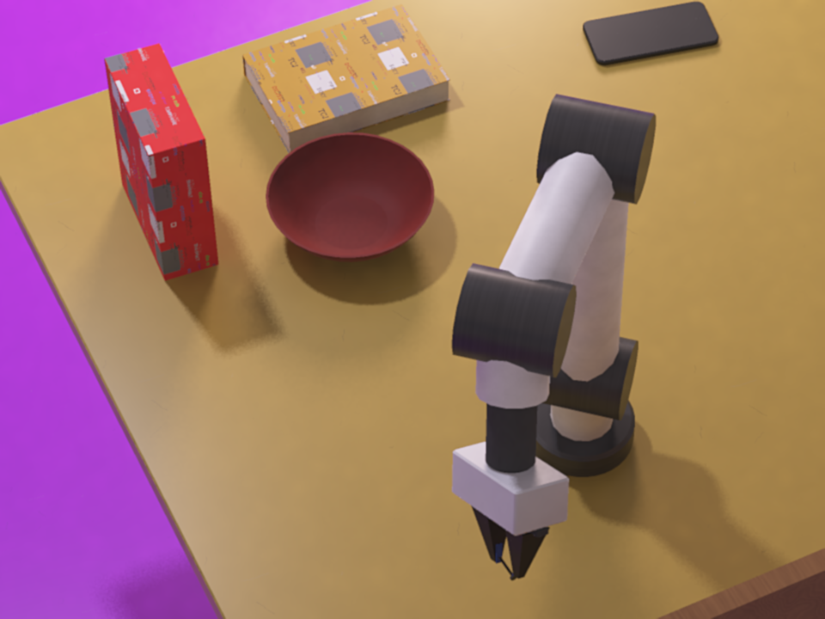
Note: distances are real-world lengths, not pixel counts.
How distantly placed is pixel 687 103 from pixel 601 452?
0.545 metres

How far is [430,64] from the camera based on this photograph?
2.988 meters

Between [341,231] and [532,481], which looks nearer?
[532,481]

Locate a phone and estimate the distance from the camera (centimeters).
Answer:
(650,33), 305.5 centimeters

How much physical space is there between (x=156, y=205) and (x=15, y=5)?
1420 mm

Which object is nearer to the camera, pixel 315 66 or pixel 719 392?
pixel 719 392

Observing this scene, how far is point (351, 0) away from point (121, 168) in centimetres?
123.8

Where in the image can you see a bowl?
[350,196]

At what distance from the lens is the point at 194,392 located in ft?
8.947

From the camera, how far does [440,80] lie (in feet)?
9.750

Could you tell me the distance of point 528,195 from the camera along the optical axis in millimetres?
2902

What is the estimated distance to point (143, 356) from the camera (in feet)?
9.052

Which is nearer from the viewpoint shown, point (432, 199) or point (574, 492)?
point (574, 492)

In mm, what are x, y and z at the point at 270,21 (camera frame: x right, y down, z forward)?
(-223, -451, 4028)

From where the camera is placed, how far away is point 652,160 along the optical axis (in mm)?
2934

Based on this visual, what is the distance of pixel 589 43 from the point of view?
3047mm

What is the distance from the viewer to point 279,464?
266.5 cm

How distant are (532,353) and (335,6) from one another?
6.287 ft

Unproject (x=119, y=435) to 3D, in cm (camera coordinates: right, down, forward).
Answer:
(-40.0, 17.2, 351.2)
